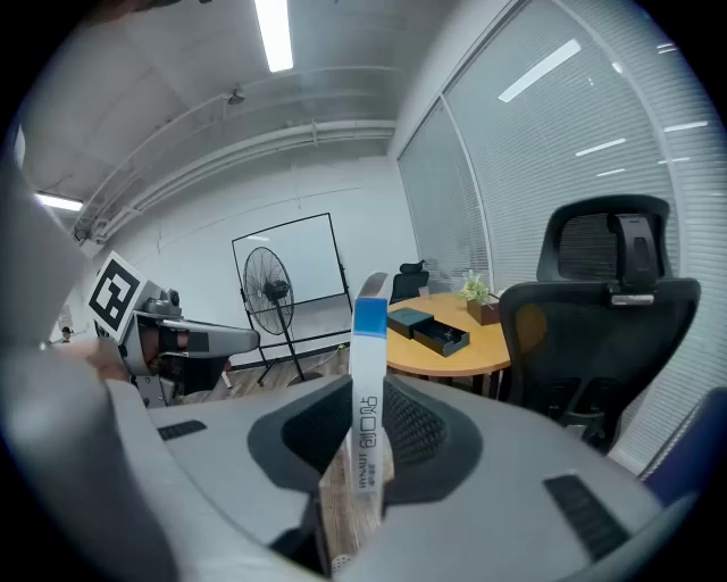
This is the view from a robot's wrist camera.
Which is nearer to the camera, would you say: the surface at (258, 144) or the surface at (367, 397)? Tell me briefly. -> Should be the surface at (367, 397).
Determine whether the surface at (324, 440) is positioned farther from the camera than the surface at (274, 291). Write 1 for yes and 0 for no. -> 0
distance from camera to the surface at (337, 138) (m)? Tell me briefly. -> 1.65 m from the camera.
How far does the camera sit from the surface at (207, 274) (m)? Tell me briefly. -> Maybe 1.93 m.
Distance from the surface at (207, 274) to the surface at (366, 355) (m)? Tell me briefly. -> ~2.92 m
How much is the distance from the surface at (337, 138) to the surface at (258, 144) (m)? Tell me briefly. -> Best guess: 0.97 m.
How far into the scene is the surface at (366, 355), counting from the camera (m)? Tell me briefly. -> Looks like 0.11 m.
